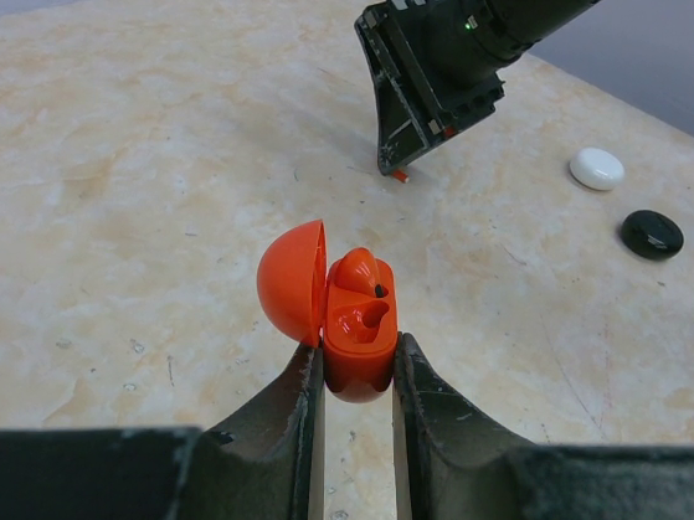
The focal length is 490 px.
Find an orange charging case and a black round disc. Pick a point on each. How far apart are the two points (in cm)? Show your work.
Orange charging case: pixel (342, 313), depth ≈ 13.5 cm
Black round disc: pixel (653, 236), depth ≈ 39.4 cm
Difference in the image plane ≈ 25.0 cm
Depth difference = 39.4 − 13.5 = 25.9 cm
Total distance = √(difference in the image plane² + depth difference²) = √(25.0² + 25.9²) = 36.0 cm
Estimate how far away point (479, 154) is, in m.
0.456
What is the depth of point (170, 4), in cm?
53.6
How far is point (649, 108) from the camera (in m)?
0.627
